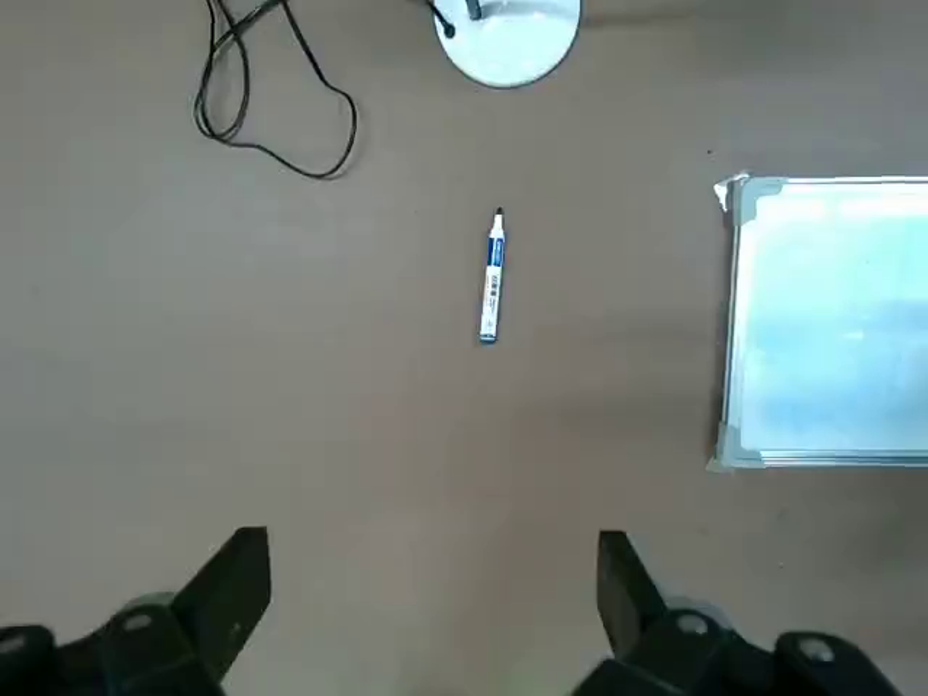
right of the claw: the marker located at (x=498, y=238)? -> Yes.
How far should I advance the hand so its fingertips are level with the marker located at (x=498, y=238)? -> Approximately 16.8 in.
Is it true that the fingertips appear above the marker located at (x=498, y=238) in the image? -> No.
